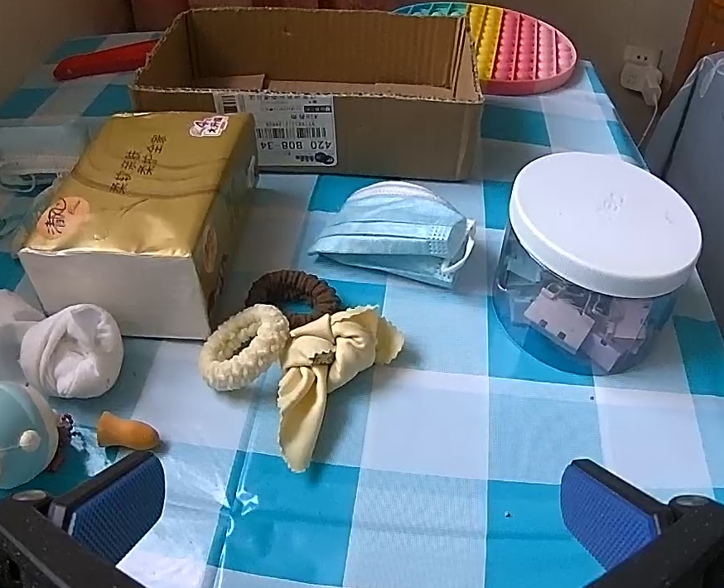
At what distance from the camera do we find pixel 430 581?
22.5 centimetres

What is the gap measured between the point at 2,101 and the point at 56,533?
1.903ft

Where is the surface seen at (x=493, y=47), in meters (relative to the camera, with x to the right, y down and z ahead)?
(0.126, -0.239, 0.555)

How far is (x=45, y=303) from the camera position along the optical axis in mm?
294

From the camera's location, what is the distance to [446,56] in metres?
0.47

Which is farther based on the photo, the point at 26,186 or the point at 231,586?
the point at 26,186

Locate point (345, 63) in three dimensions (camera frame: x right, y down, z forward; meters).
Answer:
(-0.014, -0.190, 0.484)

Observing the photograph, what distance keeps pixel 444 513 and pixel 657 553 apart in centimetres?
18.7

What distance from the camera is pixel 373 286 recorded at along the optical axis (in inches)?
13.47

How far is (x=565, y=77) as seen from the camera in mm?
530

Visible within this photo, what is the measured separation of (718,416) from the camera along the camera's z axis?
0.28 meters

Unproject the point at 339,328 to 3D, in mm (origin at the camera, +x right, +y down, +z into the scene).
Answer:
(-11, 16, 284)

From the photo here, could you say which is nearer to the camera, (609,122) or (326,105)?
(326,105)

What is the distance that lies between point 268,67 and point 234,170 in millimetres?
195

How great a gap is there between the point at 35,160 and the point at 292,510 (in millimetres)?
313

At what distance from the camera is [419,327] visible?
1.054 ft

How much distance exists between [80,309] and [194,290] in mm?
57

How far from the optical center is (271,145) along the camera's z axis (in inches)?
15.62

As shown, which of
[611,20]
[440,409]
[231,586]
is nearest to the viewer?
[231,586]

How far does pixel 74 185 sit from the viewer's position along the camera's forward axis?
305 millimetres

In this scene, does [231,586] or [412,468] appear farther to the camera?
[412,468]

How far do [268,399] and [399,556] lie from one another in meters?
0.10

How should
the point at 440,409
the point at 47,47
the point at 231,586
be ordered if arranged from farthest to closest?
the point at 47,47
the point at 440,409
the point at 231,586
